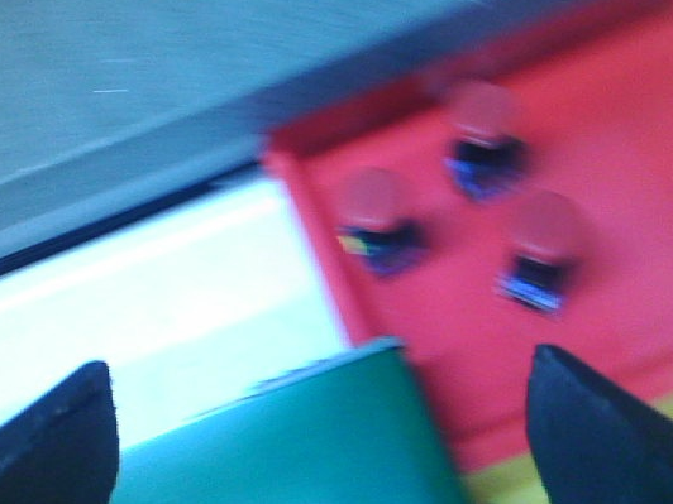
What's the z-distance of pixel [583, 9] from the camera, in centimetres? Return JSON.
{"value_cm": 39.1}
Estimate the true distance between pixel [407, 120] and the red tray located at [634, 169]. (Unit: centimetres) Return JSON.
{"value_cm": 14.7}
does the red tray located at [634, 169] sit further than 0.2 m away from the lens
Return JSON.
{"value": true}
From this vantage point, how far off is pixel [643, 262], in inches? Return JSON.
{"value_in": 14.2}
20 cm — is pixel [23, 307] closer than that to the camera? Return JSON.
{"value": false}
